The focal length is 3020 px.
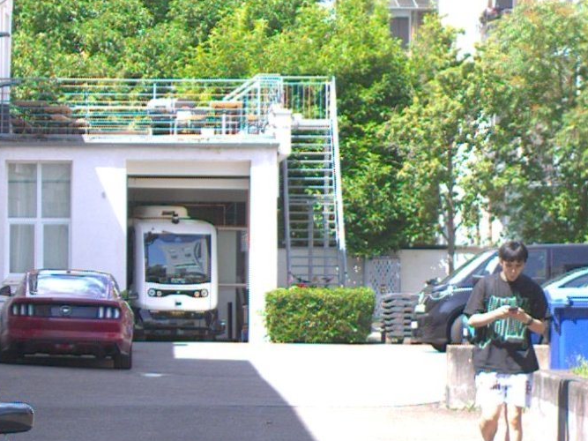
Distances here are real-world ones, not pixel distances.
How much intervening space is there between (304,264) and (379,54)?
5.17 meters

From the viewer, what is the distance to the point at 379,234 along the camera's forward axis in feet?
230

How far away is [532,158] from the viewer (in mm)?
67078

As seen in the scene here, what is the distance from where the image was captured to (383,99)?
232 ft

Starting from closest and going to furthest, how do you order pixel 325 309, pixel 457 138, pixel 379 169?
pixel 325 309, pixel 457 138, pixel 379 169

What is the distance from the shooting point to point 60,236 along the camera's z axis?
195ft

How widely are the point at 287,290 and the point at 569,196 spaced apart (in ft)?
32.8

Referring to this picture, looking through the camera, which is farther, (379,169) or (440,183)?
(379,169)

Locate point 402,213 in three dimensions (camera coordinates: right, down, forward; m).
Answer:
(2.49, -0.18, 69.78)

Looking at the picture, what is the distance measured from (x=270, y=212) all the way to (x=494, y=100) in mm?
7170

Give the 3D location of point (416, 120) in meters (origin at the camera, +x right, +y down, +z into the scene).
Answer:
(2.86, -2.31, 70.61)

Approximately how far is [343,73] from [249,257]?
8315 mm

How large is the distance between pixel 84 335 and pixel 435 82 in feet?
101

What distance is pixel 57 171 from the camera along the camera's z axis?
196ft

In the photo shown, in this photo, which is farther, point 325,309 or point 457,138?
point 457,138

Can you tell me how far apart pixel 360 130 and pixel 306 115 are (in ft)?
28.1

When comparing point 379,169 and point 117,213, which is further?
point 379,169

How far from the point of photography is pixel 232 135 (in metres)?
69.6

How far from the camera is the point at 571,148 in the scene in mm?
68439

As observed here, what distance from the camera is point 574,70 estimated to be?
65.9 m

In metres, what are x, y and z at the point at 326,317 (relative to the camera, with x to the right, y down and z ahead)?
(0.61, 1.84, 57.29)

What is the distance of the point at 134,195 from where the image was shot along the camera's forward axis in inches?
2331

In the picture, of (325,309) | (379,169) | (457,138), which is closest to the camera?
(325,309)
